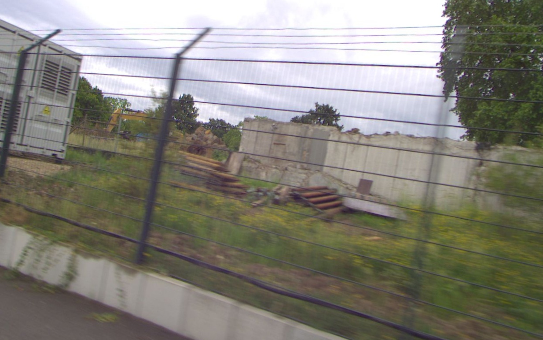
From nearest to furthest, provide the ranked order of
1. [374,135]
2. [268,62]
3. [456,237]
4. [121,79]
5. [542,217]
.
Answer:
1. [268,62]
2. [121,79]
3. [456,237]
4. [542,217]
5. [374,135]

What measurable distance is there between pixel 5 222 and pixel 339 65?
415 cm

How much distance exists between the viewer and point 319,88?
3.59 meters

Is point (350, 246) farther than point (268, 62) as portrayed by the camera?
Yes

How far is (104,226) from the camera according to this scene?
18.7 ft

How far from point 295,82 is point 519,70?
1.57 m

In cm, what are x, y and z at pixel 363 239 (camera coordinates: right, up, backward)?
(126, -92, -611)

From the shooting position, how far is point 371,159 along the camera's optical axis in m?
18.5

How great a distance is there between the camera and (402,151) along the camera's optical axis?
59.0ft

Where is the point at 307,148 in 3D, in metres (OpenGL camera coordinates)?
(1.70, 1.00, -21.25)

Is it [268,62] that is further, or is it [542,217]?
[542,217]

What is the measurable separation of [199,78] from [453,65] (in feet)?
7.12

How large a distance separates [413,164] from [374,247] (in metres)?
13.3

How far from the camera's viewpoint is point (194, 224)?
5.99 m

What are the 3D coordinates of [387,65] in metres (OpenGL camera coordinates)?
(0.87, 0.75, -3.37)

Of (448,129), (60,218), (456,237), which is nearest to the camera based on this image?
(448,129)

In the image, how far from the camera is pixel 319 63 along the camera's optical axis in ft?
11.8

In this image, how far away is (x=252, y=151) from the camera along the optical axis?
73.7 ft

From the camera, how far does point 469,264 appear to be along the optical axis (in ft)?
16.2

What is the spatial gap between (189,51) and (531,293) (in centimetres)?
427

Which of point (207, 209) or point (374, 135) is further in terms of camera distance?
point (374, 135)

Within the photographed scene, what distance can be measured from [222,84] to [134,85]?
1.13 metres

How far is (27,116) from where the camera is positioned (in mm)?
9435
